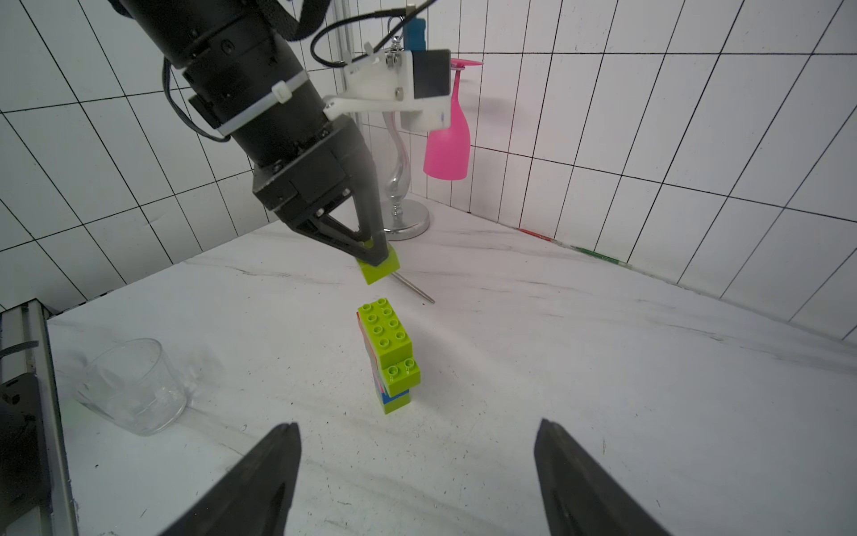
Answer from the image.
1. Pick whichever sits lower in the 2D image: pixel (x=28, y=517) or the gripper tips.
Pixel (x=28, y=517)
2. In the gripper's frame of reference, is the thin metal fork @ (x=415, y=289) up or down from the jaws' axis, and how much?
Down 16.2 cm
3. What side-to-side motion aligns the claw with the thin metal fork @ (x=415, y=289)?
Left 0.6 cm
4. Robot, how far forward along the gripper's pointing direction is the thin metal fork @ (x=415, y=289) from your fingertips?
36.5 cm
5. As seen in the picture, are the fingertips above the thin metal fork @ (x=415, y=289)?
No
